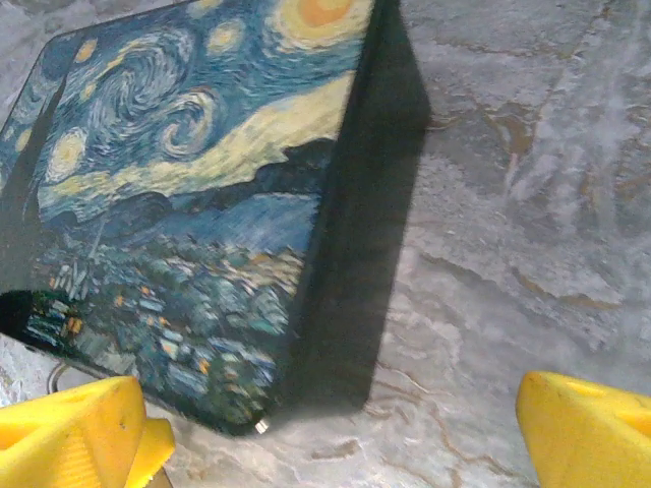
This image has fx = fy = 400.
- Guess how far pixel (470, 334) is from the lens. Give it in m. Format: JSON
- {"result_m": 0.171}
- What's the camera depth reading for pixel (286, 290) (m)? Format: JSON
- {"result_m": 0.116}
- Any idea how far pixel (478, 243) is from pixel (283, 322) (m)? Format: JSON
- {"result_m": 0.110}
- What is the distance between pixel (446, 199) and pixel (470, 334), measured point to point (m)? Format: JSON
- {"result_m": 0.066}
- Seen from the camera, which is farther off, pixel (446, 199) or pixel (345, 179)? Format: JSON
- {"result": "pixel (446, 199)"}
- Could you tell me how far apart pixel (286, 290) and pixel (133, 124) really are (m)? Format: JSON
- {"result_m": 0.121}
